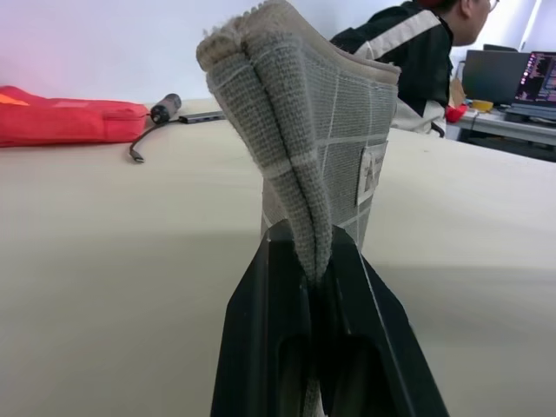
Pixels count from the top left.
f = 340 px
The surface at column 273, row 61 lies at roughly 0.061m from the camera.
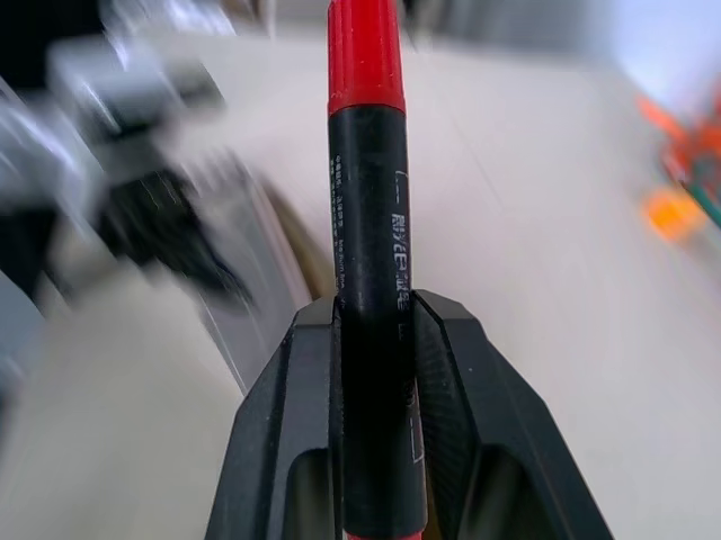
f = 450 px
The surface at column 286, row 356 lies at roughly 0.072m from the camera.
